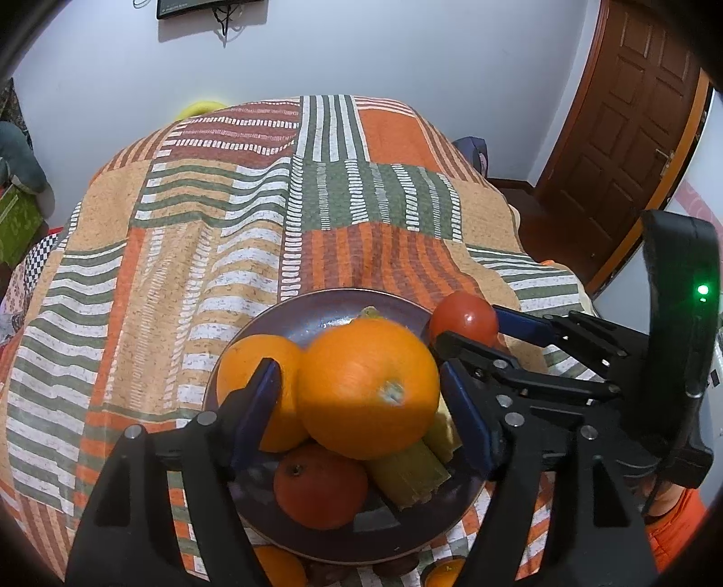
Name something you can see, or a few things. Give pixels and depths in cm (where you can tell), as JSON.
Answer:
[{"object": "wooden door", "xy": [633, 126]}, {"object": "dark plate", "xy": [311, 311], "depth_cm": 19.9}]

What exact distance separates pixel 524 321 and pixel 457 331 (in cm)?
5.0

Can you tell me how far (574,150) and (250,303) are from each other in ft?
6.782

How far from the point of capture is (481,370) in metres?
0.123

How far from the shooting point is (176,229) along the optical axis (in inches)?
9.08

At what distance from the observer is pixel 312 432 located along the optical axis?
93 millimetres

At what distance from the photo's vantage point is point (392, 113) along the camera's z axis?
432 millimetres

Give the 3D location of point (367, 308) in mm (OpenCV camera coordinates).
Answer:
(3, 12, 190)

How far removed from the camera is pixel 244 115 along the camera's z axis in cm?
33.9

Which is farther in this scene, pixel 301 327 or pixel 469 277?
pixel 469 277

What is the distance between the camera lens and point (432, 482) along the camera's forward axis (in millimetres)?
115

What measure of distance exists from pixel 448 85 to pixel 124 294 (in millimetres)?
1425

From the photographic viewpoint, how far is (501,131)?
4.307 ft

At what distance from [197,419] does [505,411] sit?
0.094m

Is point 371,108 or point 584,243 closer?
point 371,108

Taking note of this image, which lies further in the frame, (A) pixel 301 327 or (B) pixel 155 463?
(A) pixel 301 327

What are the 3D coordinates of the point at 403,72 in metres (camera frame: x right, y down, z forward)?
(0.175, -0.944, 0.913)

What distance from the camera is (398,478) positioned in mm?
118
